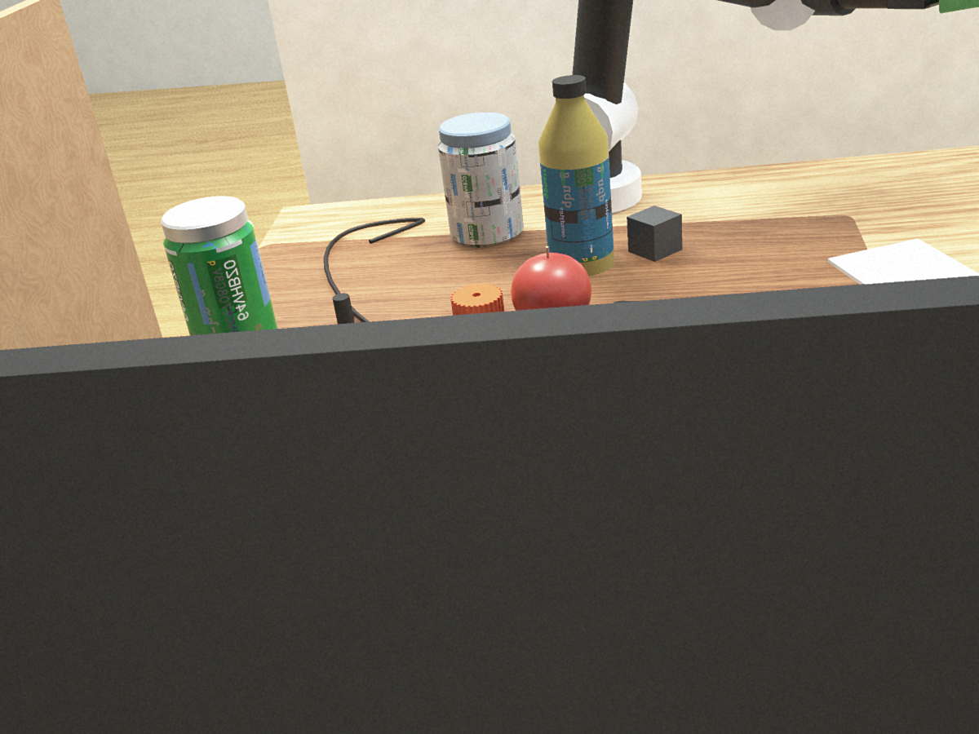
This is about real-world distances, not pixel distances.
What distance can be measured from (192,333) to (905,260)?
631 mm

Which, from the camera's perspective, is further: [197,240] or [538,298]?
[538,298]

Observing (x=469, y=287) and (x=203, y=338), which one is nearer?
(x=203, y=338)

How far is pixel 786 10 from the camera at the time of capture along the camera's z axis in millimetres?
1055

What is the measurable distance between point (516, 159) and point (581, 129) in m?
0.139

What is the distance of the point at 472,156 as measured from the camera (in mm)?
1012

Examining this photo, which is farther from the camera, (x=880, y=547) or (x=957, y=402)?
(x=880, y=547)

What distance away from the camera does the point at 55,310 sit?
108.9cm

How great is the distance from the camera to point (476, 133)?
100.5 centimetres

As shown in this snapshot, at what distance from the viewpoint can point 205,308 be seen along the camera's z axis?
0.821 m

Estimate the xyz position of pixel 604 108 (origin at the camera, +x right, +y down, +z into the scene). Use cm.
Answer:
(11.9, -26.6, 105.1)

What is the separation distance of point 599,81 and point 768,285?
290mm

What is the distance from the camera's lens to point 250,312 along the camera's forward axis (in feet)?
2.736

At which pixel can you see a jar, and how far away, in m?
[217, 267], 0.804 m

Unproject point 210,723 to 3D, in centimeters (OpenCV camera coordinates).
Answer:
(-11.7, 15.0, 42.9)

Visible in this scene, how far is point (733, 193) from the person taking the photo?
112.4cm

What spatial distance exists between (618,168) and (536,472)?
2.644 feet

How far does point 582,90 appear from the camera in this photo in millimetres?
912
